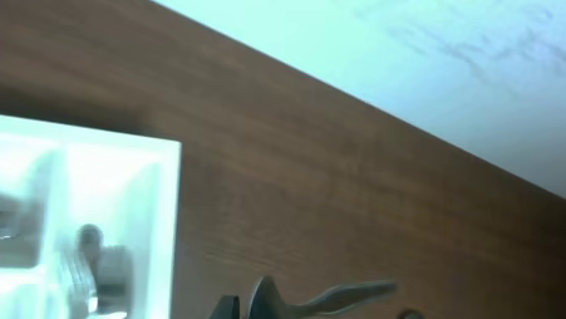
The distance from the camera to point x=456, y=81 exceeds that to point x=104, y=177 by thirteen centimetres.
